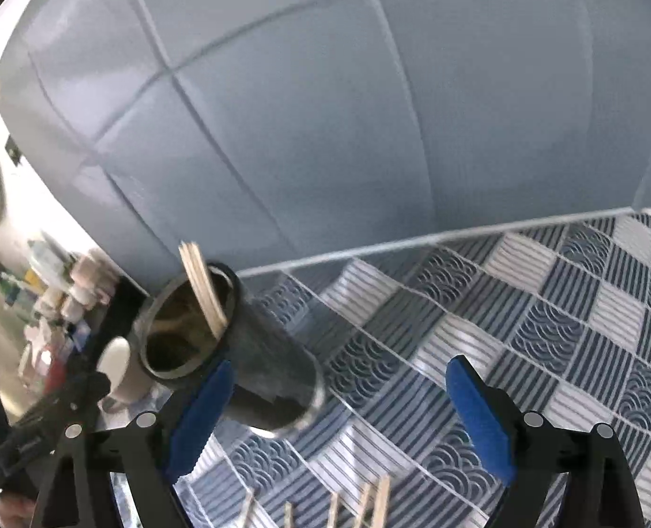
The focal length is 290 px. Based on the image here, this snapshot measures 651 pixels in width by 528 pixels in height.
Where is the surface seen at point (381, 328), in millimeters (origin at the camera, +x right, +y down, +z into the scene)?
(63, 72, 314)

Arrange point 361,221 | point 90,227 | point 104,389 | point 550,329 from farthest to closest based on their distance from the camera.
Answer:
point 90,227 > point 361,221 > point 550,329 > point 104,389

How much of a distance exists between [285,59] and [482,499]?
424 mm

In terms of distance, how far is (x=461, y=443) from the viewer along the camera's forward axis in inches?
7.93

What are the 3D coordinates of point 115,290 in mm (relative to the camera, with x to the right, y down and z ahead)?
(-441, 47, 493)

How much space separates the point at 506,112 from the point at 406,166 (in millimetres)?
126

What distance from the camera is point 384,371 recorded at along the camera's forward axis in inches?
11.01

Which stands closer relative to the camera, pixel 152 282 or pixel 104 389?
pixel 104 389

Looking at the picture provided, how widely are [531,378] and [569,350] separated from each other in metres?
0.055

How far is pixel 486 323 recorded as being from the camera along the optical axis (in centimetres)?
26.9

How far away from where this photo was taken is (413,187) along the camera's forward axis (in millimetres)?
310

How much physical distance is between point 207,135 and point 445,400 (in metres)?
0.365

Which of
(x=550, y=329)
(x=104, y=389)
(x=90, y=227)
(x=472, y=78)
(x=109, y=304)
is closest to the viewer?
(x=104, y=389)

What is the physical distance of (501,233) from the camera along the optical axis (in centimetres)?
33.0

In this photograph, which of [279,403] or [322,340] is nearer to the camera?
[279,403]

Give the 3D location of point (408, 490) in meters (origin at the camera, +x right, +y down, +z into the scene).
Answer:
(0.071, 0.198, 0.190)

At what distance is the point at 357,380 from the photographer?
28.3cm

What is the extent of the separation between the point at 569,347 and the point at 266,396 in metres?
0.299

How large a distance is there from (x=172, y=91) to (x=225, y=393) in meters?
0.296

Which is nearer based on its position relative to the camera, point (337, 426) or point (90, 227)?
point (337, 426)

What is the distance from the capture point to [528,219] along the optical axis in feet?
1.035

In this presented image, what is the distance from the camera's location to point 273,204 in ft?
1.147

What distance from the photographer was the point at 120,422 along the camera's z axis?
0.346m
